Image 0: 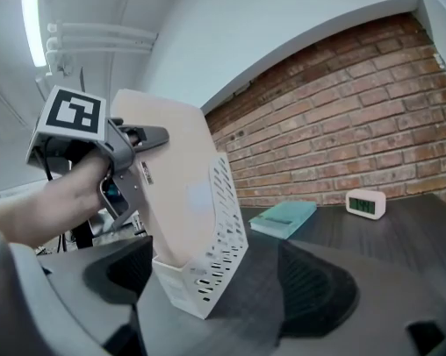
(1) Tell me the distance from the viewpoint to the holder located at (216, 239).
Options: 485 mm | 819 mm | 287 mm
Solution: 287 mm
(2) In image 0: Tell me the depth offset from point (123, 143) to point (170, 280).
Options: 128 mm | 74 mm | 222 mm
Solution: 74 mm
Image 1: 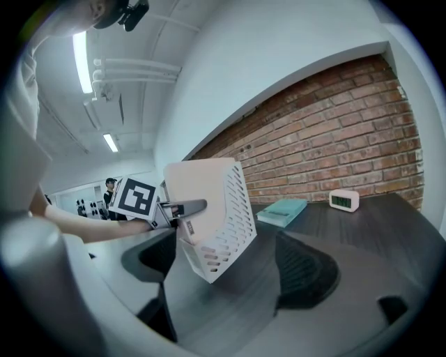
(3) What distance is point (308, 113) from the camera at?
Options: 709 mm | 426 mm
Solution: 426 mm
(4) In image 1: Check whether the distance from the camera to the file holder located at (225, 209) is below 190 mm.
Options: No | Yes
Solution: No
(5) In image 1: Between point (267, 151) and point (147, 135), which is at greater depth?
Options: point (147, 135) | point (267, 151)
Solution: point (147, 135)
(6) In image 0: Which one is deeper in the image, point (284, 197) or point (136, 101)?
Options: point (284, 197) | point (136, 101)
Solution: point (284, 197)
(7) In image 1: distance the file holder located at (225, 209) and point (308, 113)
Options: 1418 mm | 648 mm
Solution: 648 mm
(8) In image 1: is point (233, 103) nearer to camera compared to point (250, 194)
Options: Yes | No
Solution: Yes
